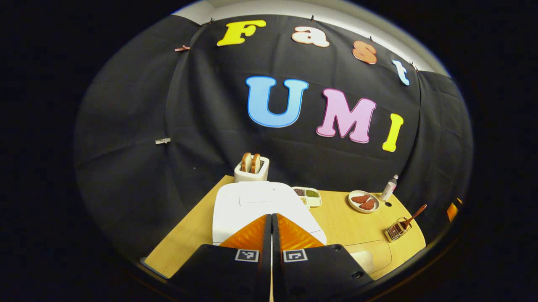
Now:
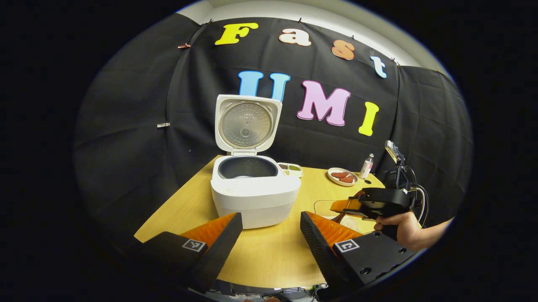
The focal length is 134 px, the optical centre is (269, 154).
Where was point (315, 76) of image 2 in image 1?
[337, 83]
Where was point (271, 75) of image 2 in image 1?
[286, 82]
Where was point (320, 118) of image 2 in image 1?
[343, 134]
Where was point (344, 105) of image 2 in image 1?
[369, 118]
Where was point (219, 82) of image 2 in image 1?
[223, 90]
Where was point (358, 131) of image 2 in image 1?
[382, 148]
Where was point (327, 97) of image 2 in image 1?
[351, 109]
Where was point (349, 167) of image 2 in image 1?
[369, 187]
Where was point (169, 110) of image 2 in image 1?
[168, 124]
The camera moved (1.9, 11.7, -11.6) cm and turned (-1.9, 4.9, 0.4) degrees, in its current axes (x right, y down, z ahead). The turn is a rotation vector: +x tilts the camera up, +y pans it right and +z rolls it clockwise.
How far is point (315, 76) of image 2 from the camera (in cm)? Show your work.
In image 1: (337, 83)
Lens distortion: too large to triangulate
Depth ~ 70.4 cm
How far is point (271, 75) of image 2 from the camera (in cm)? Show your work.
In image 1: (286, 82)
Lens distortion: too large to triangulate
Depth ~ 72.0 cm
